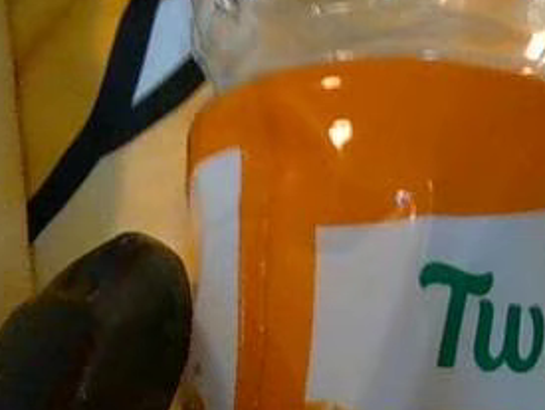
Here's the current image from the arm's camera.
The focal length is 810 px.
Range to the surface at (419, 115)?
1. 0.086 metres
2. 0.343 metres
3. 0.043 metres
4. 0.172 metres
1
What distance is there between the surface at (6, 135) and the surface at (524, 361)?
1. 0.084 metres
2. 0.031 metres
3. 0.051 metres
4. 0.019 metres
1
How far from the camera would you say the surface at (153, 129) is?
1. 0.064 metres
2. 0.033 metres
3. 0.126 metres
3
Report the depth value at the surface at (6, 135).
1. 0.082 metres
2. 0.126 metres
3. 0.053 metres
2
Looking at this photo, is the surface at (143, 6) or the surface at (524, 361) farther from where the picture was taken?
1. the surface at (524, 361)
2. the surface at (143, 6)
2
Quick one: depth of the surface at (34, 381)?
1. 0.070 metres
2. 0.035 metres
1
The surface at (349, 208) is how far from the camera?
1. 0.361 metres
2. 0.224 metres
3. 0.086 metres
4. 0.139 metres
3
